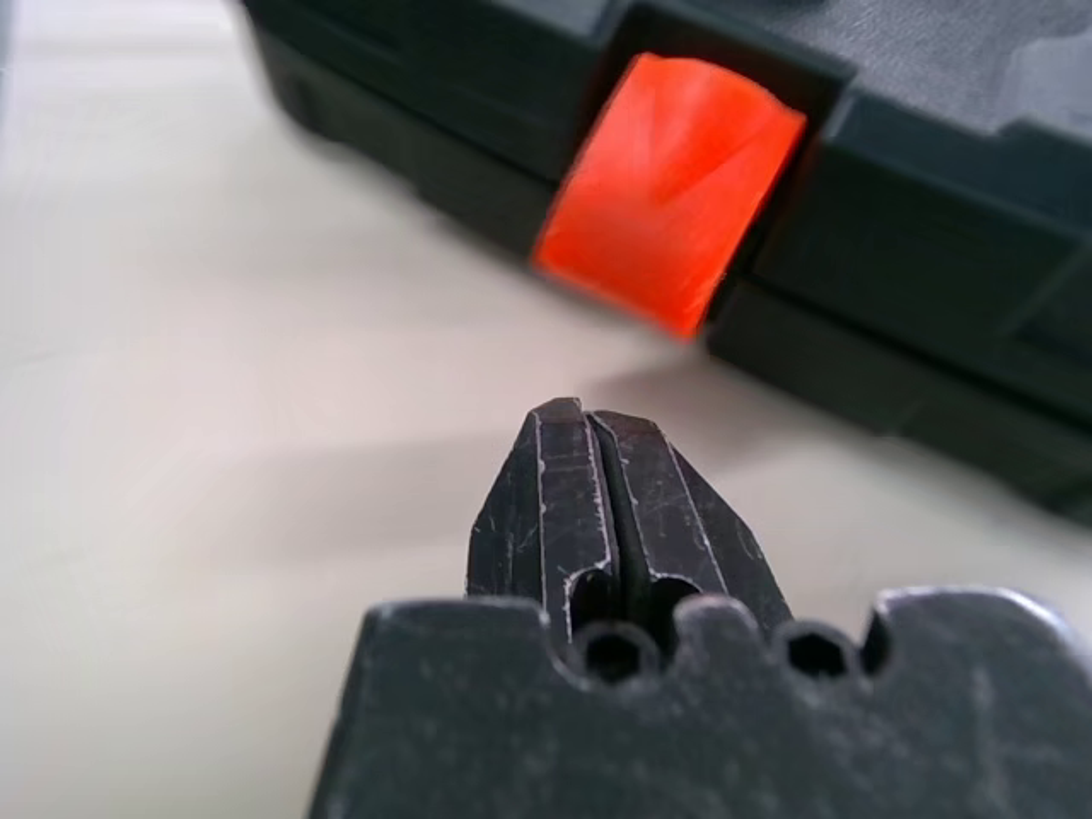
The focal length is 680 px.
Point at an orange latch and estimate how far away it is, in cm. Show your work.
Pixel: (673, 186)
Opposite edges: (606, 301), (728, 70)
Span in the image = √((728 − 606)² + (301 − 70)²) = 261 px
Actual span ≈ 3.6 cm
Distance from the camera = focal length × actual span ÷ span in the image = 680 × 3.6 ÷ 261 = 9.4 cm
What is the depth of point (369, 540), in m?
0.11
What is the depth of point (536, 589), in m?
0.06
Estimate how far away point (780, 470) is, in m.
0.13
